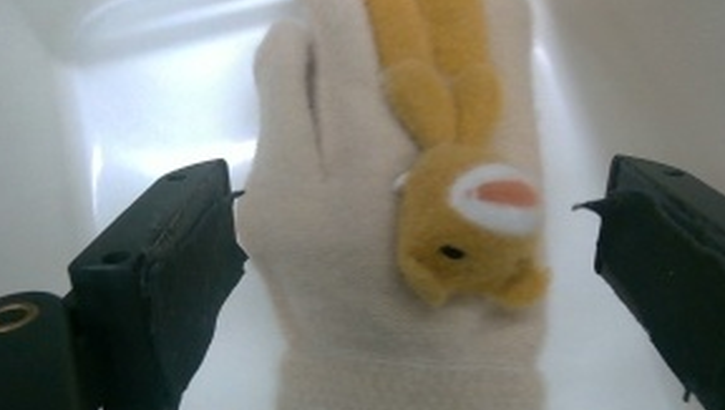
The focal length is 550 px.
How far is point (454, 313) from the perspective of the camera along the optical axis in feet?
0.50

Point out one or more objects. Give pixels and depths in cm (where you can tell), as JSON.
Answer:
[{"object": "soft orange plush rabbit", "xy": [459, 169]}, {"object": "cream fleece glove", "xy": [404, 320], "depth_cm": 14.9}]

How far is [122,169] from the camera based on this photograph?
202 millimetres

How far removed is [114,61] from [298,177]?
102 mm

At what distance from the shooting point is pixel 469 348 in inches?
5.84

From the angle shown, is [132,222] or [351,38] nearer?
[132,222]

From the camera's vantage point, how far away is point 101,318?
0.227 ft

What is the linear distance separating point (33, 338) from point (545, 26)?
20.9cm

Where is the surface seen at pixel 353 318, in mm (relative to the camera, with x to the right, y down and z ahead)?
(-2, 31, 150)

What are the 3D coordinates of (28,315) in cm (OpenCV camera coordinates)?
(-4.1, 1.4, 6.8)

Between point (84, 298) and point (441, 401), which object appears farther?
point (441, 401)

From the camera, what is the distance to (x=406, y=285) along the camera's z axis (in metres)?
0.15

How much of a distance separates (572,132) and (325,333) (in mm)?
122

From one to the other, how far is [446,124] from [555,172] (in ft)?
0.20

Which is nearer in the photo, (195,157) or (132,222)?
(132,222)

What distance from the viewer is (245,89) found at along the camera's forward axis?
0.687 feet

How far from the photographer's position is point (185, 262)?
3.18 inches

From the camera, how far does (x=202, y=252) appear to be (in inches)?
3.44
